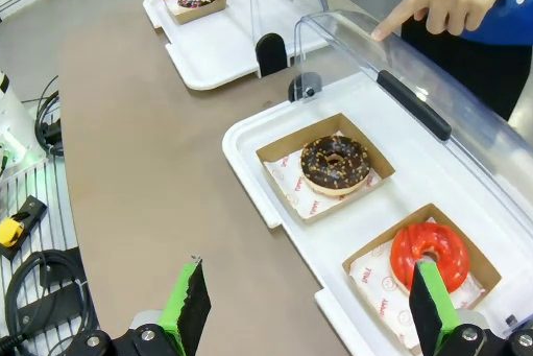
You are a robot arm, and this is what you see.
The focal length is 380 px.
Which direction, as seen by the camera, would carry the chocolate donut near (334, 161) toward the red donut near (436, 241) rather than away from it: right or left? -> right
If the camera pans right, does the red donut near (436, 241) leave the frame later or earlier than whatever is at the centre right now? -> later
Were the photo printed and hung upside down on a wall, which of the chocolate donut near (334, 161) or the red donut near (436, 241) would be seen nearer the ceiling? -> the red donut
